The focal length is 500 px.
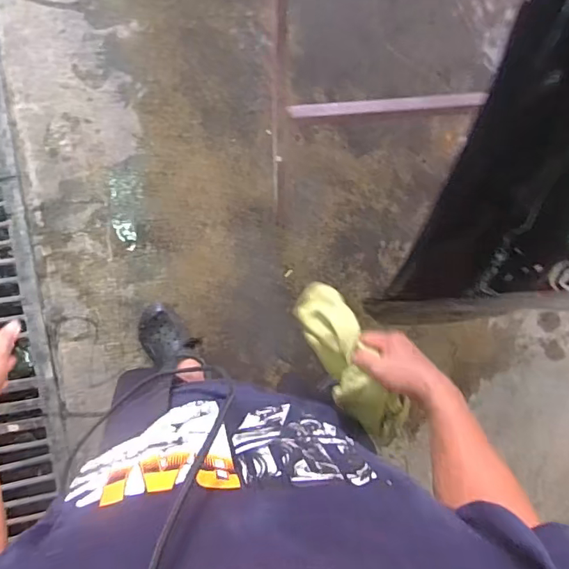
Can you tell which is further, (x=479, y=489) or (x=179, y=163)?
(x=179, y=163)

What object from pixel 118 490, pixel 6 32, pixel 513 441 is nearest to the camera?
pixel 118 490

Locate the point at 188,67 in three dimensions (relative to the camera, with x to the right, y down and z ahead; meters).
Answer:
(-0.257, -0.581, 1.338)

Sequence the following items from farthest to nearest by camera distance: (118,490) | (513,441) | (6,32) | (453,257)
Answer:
(513,441)
(6,32)
(453,257)
(118,490)

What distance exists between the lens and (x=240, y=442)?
0.40 metres

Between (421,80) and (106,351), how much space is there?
1168 mm

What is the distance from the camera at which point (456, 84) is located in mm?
1436

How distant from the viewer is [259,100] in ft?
4.48

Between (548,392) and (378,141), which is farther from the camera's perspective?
(548,392)

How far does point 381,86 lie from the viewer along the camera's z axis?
1476mm

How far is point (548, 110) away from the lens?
565 millimetres

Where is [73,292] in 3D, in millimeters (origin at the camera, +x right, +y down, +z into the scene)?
(-569, 22, 1346)

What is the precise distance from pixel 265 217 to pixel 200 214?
18.0cm

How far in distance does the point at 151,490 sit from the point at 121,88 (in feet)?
4.08

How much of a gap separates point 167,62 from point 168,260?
525 mm

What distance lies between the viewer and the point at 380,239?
4.835ft

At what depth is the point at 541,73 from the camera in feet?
1.79

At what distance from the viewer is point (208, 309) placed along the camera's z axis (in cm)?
139.2

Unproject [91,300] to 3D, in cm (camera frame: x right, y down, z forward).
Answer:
(-52.0, 4.4, 135.0)

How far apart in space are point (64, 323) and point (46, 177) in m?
0.39

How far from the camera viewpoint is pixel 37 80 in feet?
4.23

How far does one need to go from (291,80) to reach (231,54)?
0.580ft

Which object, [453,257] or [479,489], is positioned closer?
[479,489]
